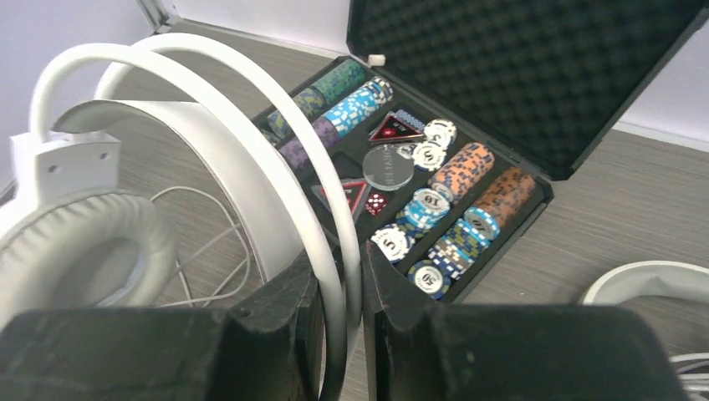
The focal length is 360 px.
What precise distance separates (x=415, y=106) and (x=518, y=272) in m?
0.232

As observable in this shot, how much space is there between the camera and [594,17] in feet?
0.984

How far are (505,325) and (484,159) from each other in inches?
15.23

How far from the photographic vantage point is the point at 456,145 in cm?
42.1

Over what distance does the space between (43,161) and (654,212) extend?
21.82 inches

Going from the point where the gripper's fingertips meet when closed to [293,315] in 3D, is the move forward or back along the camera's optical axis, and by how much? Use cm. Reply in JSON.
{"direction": "back", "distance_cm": 7.7}

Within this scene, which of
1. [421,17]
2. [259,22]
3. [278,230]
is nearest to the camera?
[278,230]

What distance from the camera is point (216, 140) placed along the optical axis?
0.451ft

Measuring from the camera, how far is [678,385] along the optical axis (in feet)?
0.106

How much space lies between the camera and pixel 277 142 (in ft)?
1.457

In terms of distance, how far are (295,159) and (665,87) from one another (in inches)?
17.92

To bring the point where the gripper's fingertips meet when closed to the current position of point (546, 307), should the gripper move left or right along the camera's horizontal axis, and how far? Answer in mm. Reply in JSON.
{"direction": "right", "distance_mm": 22}

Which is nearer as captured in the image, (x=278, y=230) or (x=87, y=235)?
(x=278, y=230)

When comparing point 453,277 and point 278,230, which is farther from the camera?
point 453,277

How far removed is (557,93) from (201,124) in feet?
1.142

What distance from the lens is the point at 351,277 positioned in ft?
0.384

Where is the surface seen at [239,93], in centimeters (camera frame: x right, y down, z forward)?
(-17.2, -17.3, 56.2)

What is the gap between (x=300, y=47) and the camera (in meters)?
0.605

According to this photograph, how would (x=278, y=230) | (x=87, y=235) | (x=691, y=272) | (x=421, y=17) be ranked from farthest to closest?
(x=421, y=17) > (x=691, y=272) > (x=87, y=235) > (x=278, y=230)

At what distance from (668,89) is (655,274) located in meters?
0.245

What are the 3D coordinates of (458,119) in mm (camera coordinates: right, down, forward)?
(131, -103, 435)

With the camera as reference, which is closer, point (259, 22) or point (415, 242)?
point (415, 242)

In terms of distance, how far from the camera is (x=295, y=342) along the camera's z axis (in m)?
0.057

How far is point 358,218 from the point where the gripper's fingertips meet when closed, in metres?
0.242

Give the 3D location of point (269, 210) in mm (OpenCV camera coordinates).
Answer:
(-30, 2, 135)

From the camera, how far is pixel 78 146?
0.171m

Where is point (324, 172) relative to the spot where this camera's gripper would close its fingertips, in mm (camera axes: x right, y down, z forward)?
(-6, -29, -21)
